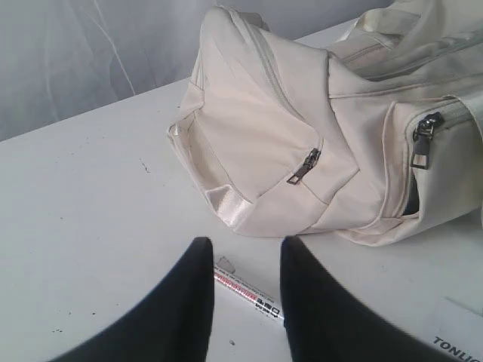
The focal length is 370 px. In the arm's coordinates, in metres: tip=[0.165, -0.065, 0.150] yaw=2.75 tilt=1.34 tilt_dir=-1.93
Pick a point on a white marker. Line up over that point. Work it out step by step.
White marker: at (249, 293)
Spot straight below the gripper: below the picture
Error right in the picture: about -0.015 m
Error up in the picture: about 0.103 m
Picture right, in the arm's axes = (cos(yaw), sin(yaw)) = (cos(2.75), sin(2.75)) = (-0.924, 0.382)
Picture up, in the arm's axes = (-sin(yaw), cos(yaw)) = (-0.382, -0.924)
Move = error right * picture right + error up * picture up = -0.015 * (-0.924, 0.382) + 0.103 * (-0.382, -0.924) = (-0.025, -0.101) m
Target = tip + move = (0.165, -0.065) + (-0.025, -0.101) = (0.140, -0.166) m
Length of the move = sqrt((-0.025)^2 + (-0.101)^2) = 0.104 m
Lined up before moving (within 0.02 m)? 0.104 >= 0.02, so no
